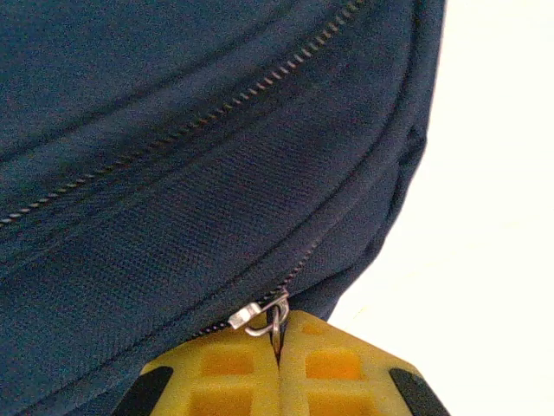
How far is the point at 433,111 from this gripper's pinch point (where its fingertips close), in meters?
0.148

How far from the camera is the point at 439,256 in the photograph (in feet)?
0.655

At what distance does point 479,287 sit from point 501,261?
0.021 metres

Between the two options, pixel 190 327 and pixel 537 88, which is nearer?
pixel 190 327

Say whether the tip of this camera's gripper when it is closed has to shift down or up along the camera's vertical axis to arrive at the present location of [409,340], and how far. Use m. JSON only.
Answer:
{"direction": "down", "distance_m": 0.048}

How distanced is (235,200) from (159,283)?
0.025 metres

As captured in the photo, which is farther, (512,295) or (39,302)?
(512,295)

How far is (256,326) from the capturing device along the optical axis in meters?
0.082

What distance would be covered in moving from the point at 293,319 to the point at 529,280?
0.664 ft

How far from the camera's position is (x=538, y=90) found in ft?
0.622

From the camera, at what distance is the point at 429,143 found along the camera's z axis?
0.185 meters

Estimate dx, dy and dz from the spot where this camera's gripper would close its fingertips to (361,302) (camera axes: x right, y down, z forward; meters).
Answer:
(0.049, 0.022, 0.105)

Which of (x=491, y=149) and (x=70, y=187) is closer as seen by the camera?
(x=70, y=187)

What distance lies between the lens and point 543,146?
0.196 metres

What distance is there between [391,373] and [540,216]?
0.201 metres

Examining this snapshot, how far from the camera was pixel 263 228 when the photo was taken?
81 mm

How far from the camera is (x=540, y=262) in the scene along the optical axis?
0.211m

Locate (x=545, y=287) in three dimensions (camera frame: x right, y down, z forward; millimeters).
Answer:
(173, 51, 215)

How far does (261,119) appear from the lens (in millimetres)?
86

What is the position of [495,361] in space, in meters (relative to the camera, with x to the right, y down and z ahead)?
(0.146, 0.102, 0.223)

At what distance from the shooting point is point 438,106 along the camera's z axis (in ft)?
0.596

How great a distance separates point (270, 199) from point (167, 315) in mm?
35

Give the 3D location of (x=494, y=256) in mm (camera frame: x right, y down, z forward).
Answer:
(133, 29, 205)

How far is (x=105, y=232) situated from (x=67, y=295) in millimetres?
15

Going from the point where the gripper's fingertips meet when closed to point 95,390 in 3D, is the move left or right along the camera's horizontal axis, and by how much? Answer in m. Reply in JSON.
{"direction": "left", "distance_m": 0.041}
